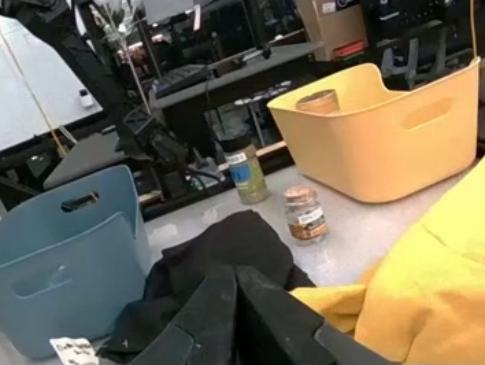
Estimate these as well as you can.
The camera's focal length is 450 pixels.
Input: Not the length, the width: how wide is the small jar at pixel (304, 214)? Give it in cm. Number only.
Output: 4.0
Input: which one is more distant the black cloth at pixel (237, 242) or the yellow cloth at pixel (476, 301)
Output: black cloth
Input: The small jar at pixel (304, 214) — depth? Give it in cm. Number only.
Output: 49.2
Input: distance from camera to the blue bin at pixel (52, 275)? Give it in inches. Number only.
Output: 18.5
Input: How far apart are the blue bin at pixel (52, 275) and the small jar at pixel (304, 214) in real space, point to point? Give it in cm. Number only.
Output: 28.0
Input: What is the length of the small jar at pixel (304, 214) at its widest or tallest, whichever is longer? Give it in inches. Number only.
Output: 2.6
